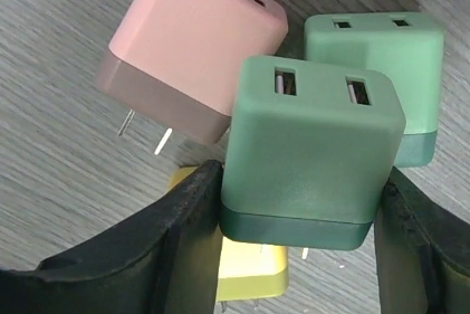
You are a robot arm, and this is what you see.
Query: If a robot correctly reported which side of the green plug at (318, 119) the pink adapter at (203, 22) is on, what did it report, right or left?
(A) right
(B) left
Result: (B)
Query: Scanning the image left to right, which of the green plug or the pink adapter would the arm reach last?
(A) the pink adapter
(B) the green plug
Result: (B)
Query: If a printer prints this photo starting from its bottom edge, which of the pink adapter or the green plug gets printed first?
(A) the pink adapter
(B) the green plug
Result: (B)
